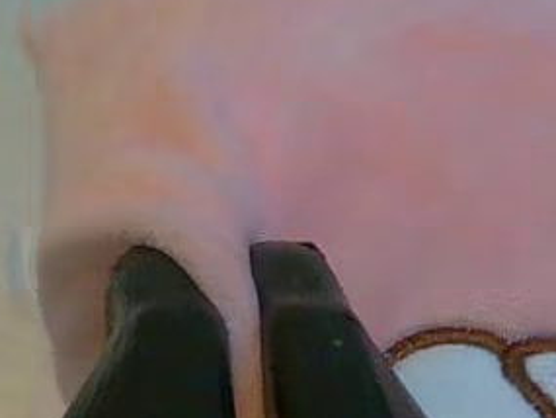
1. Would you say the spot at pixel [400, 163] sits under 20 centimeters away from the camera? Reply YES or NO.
YES.
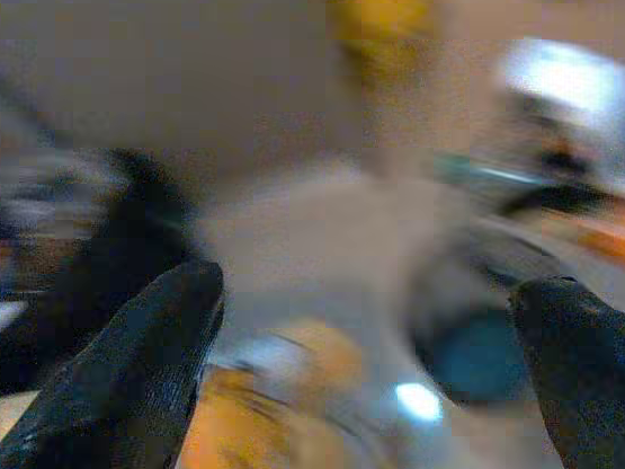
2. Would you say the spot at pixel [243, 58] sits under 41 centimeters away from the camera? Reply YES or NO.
NO.
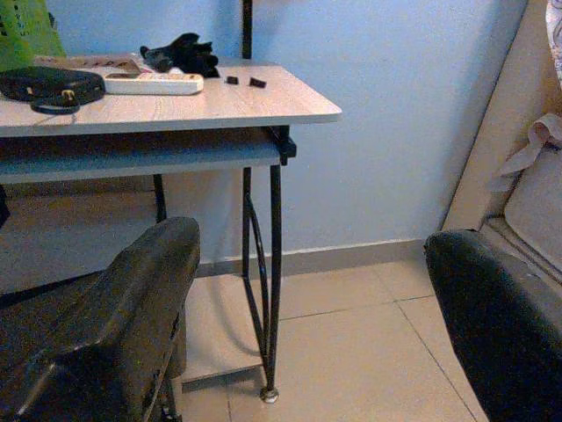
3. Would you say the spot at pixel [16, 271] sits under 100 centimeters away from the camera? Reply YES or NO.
YES.
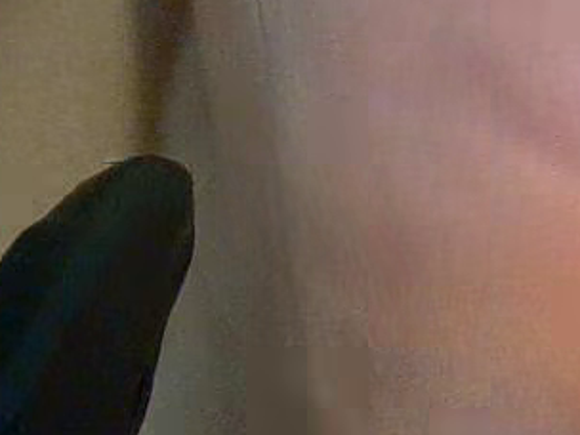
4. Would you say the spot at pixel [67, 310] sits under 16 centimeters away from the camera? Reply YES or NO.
YES.
